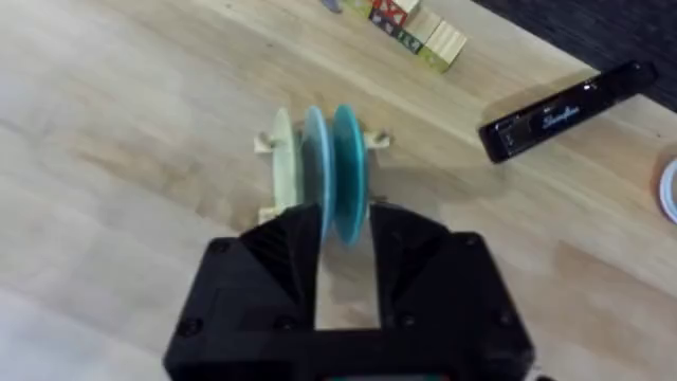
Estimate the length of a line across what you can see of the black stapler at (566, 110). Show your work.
Physical size: about 17.9 cm
Endpoints: (484, 147), (656, 71)
Size in pixels = sqrt((656 - 484)^2 + (147 - 71)^2) = 188 px
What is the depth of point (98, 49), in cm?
35.9
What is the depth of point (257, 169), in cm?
37.2
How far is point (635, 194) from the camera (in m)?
0.409
